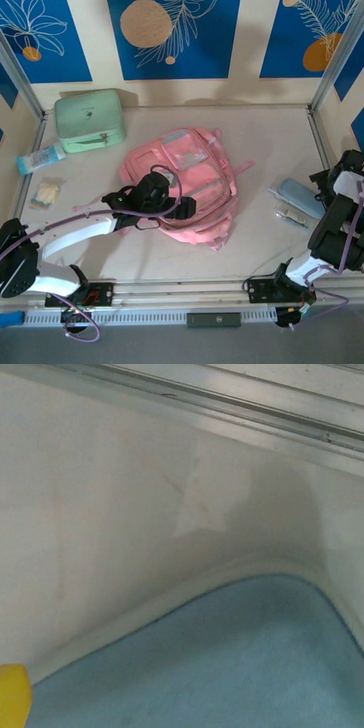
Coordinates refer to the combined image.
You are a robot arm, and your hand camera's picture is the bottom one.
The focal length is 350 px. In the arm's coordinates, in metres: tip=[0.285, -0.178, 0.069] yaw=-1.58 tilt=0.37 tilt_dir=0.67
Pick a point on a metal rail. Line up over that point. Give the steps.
Metal rail: at (312, 411)
Where the gripper would land: (223, 634)
Error right in the picture: about 0.028 m
Error up in the picture: about 0.080 m
Picture right, in the arm's axes = (cos(yaw), sin(yaw)) = (cos(-1.58), sin(-1.58)) = (-0.009, -1.000)
Picture up, in the arm's axes = (-sin(yaw), cos(yaw)) = (1.000, -0.009)
Move = error right * picture right + error up * picture up = 0.028 * (-0.009, -1.000) + 0.080 * (1.000, -0.009) = (0.080, -0.029) m
Target = tip + move = (0.285, -0.178) + (0.080, -0.029) = (0.365, -0.207) m
Length of the move = sqrt(0.080^2 + (-0.029)^2) = 0.085 m
Lined up before moving (within 0.02 m)? 0.085 >= 0.02, so no
